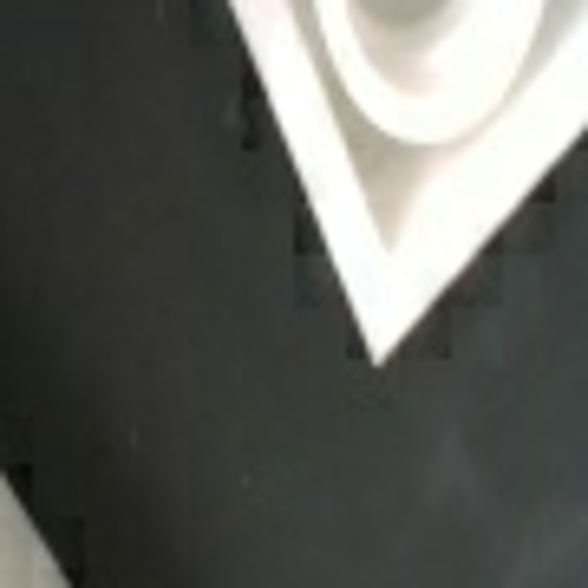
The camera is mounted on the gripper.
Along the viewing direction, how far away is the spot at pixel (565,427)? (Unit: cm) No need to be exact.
Roughly 18 cm from the viewpoint.
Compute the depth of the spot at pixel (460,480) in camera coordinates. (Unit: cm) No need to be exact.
It's roughly 18 cm from the lens.
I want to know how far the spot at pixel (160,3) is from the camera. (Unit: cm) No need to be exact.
I'd say 17 cm.
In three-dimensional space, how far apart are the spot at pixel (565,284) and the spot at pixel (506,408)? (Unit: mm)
roughly 15 mm
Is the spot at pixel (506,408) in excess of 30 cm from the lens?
Nope
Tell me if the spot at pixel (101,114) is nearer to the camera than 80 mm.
Nope
